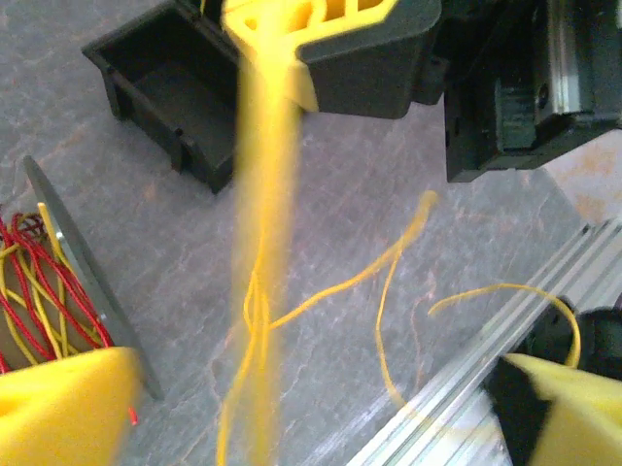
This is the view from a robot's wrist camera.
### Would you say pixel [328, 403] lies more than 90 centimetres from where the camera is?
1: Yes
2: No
2

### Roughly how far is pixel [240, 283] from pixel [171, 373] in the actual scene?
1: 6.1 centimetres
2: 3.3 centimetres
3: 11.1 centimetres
3

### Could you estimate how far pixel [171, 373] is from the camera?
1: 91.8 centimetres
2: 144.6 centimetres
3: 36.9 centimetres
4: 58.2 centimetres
3

